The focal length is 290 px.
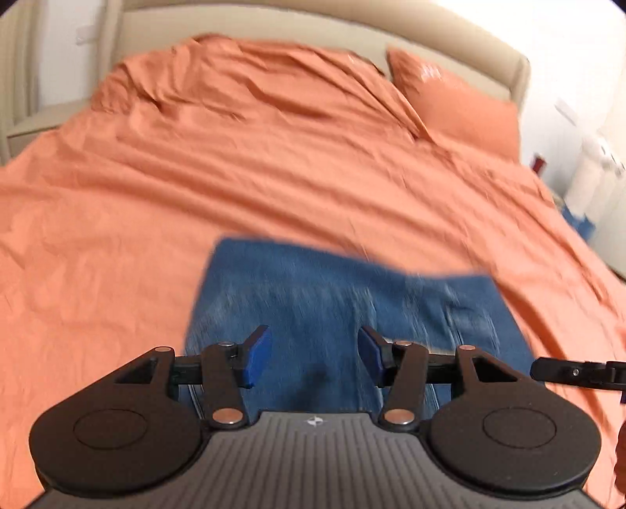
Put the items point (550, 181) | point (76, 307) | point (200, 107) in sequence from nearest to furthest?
point (76, 307)
point (200, 107)
point (550, 181)

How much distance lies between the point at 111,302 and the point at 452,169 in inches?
30.28

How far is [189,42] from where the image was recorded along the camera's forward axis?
0.700m

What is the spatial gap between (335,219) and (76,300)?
12.86 inches

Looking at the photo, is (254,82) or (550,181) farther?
(550,181)

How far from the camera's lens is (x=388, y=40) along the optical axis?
0.889 meters

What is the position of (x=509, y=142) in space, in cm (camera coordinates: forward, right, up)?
(95.9, 83.6, 50.5)

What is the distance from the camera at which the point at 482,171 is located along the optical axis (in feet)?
2.524

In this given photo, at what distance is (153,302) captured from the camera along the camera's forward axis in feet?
0.766

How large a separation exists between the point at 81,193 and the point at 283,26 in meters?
0.950

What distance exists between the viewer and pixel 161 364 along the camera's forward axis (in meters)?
0.080

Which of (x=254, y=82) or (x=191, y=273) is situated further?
(x=254, y=82)

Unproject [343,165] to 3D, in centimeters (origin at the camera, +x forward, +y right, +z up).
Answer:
(52.1, 5.3, 17.7)

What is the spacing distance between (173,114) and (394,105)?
616 mm

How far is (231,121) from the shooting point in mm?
568

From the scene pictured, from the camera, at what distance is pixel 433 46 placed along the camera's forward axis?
36.05 inches

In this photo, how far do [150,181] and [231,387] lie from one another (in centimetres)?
37.3

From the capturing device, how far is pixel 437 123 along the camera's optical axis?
889mm

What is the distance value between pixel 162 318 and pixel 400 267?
27.3 cm

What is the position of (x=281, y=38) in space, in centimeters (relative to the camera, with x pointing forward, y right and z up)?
(83.2, -12.2, 81.8)

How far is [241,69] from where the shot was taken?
0.646 meters

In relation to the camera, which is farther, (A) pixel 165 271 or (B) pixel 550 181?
(B) pixel 550 181

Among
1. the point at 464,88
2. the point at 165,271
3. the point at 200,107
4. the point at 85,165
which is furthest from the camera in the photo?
the point at 464,88
